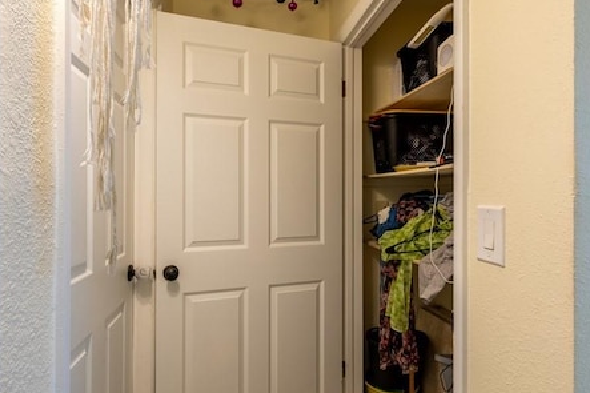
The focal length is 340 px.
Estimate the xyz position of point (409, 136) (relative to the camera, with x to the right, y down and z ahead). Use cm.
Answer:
(53, -28, 161)

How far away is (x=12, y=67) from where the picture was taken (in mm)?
569

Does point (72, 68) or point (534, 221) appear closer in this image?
point (534, 221)

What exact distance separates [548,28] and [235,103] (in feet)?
3.69

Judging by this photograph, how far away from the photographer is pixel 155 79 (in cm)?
137

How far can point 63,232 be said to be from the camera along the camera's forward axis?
0.76 meters

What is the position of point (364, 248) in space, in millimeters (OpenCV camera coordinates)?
(385, 291, 1891)

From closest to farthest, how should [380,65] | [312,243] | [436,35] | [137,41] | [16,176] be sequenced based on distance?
[16,176] → [137,41] → [436,35] → [312,243] → [380,65]

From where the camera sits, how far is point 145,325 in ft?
4.48

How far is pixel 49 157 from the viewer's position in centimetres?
72

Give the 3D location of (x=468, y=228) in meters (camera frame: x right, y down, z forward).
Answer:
(0.39, 0.07, 0.77)

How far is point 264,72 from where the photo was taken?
153 cm

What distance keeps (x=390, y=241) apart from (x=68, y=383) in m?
1.18

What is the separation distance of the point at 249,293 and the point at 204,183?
0.51m

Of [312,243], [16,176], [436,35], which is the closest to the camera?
[16,176]

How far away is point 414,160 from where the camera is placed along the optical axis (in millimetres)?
1564

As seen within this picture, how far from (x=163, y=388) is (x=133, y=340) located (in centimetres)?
23

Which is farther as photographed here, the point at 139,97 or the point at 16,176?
the point at 139,97

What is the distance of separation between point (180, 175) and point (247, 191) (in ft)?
0.91

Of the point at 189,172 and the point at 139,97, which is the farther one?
the point at 189,172

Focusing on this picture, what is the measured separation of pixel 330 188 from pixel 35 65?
120 centimetres

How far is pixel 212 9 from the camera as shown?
1919 millimetres

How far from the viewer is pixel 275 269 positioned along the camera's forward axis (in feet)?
4.98
